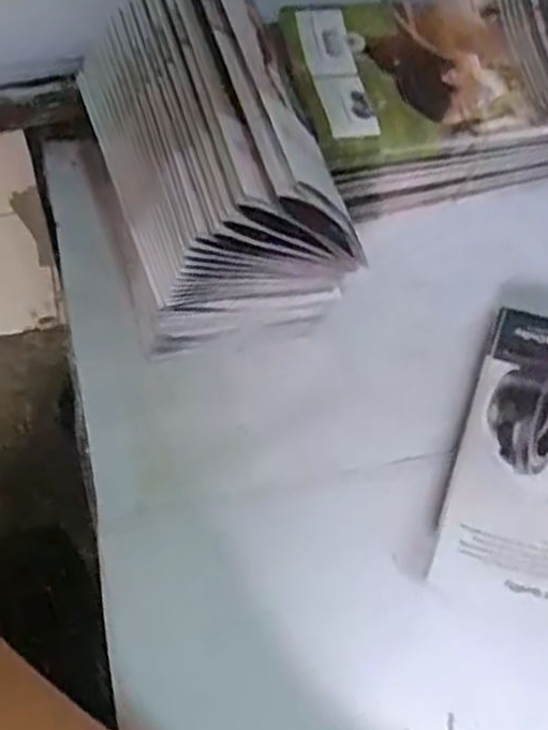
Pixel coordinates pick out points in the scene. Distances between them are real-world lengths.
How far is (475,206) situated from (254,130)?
0.216 m

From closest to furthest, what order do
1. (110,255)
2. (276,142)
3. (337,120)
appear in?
(276,142)
(337,120)
(110,255)

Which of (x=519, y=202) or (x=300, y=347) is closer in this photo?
(x=300, y=347)

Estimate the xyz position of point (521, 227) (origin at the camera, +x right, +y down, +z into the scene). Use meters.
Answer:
(0.153, -0.085, 0.534)

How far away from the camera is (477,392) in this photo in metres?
0.454

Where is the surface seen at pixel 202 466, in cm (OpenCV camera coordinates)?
(-3.8, 5.4, 44.3)

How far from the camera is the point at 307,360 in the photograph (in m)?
0.479

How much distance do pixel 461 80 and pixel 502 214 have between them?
0.086 meters

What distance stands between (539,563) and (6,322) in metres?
1.288

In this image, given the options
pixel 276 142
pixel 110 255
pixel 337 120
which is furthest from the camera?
pixel 110 255

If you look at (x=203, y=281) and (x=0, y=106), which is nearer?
(x=203, y=281)

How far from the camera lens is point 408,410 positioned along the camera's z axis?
458mm

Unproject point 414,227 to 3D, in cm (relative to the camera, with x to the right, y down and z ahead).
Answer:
(8.8, -8.6, 53.4)

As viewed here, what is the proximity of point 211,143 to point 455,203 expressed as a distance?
0.209 m

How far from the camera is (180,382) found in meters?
0.473

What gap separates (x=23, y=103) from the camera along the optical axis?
1.830 ft

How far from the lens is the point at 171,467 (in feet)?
1.446

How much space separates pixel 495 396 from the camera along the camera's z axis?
449 mm

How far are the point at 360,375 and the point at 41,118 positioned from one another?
28.0 cm

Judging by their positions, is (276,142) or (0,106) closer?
(276,142)

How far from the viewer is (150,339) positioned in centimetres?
48.5

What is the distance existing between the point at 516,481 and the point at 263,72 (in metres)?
0.232

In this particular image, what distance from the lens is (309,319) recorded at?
486mm
